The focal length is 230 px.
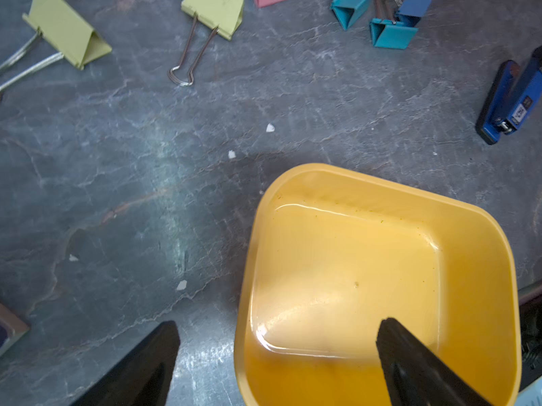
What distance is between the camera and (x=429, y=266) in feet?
0.84

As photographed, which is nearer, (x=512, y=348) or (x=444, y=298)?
(x=512, y=348)

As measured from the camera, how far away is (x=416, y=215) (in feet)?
0.76

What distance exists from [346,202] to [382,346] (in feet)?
0.48

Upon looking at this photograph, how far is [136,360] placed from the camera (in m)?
0.07

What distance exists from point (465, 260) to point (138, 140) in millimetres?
340

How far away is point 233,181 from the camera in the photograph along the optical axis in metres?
0.22

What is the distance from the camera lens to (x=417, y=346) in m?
0.07

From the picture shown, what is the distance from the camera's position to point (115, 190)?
0.19 meters

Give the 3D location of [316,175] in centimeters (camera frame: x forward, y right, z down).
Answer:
(17.6, 3.5, -2.0)

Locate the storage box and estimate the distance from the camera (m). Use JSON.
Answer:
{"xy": [476, 224], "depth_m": 0.212}

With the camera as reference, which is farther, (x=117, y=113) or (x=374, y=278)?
(x=374, y=278)

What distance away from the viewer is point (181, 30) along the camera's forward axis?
225mm

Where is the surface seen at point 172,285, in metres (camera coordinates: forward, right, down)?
(0.190, -0.081, 0.064)

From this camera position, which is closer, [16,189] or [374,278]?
[16,189]

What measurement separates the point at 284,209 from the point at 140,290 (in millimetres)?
135

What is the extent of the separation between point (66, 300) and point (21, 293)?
0.03m

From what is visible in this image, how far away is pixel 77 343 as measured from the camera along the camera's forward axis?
170mm
